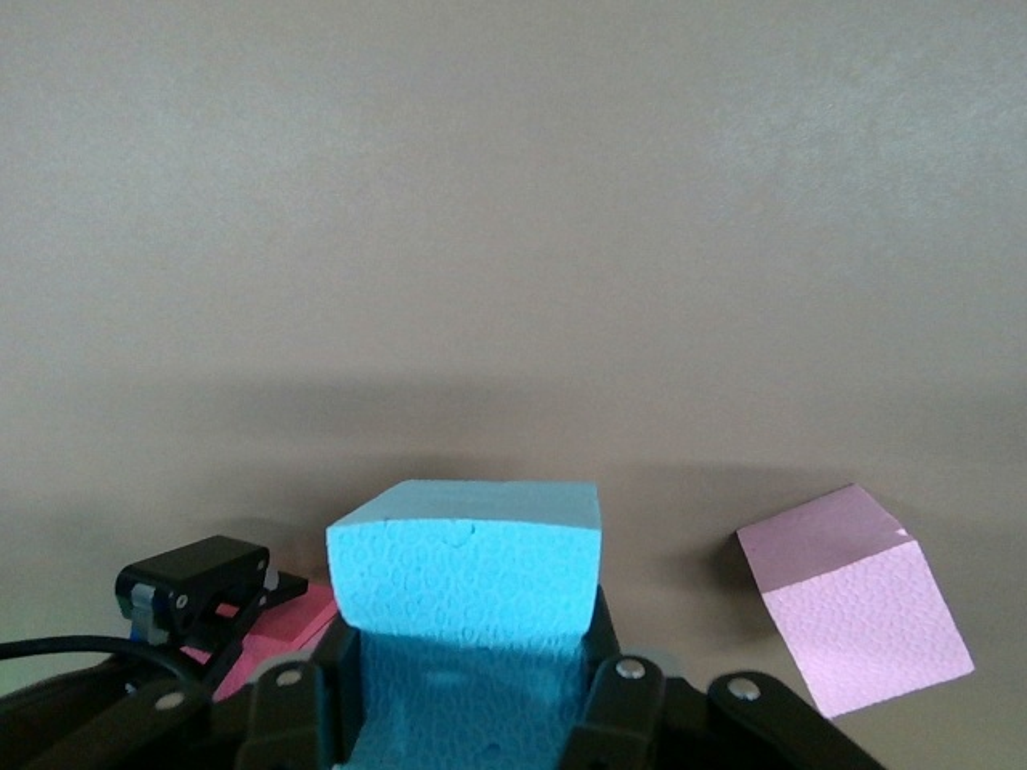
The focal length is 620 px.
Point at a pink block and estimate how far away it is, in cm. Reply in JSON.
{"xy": [854, 600], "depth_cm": 23.4}
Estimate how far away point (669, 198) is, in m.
0.28
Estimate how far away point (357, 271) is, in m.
0.31
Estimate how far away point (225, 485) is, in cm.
34.5
